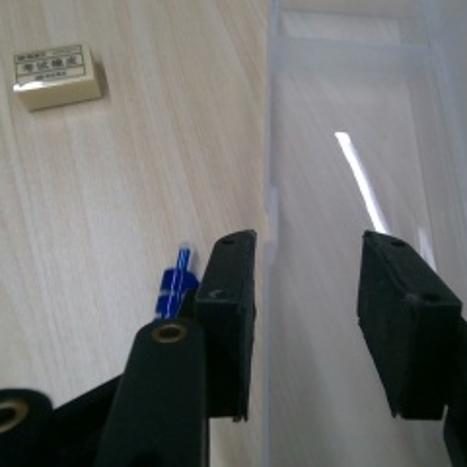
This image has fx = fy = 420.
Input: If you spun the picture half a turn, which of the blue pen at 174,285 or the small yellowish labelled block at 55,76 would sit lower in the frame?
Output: the small yellowish labelled block
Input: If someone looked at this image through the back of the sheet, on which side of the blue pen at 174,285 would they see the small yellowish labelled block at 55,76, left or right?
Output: right
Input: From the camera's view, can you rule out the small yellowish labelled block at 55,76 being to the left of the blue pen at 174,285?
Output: no
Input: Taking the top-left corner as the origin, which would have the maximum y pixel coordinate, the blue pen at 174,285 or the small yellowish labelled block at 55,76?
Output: the blue pen
